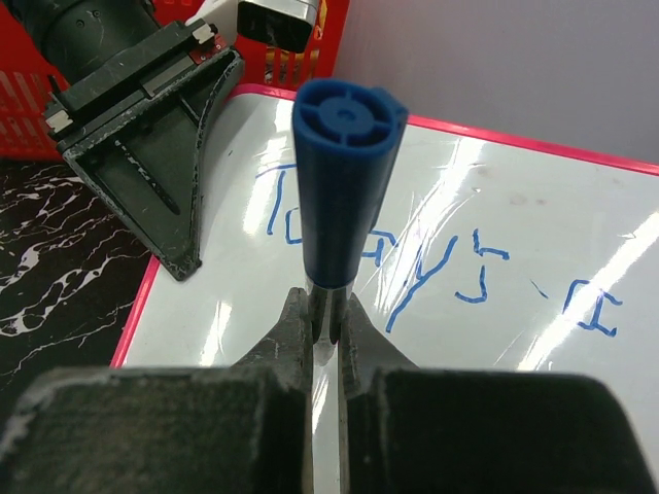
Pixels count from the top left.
Query: How far away from the viewer does the point at (359, 31) sit?
Result: Approximately 0.628 metres.
Query: What is the true 3D distance from the point at (65, 26) to the point at (613, 260)?
Result: Approximately 0.303 metres.
Query: How far into the scene is the point at (163, 345), counting from the camera?
Result: Approximately 0.219 metres.
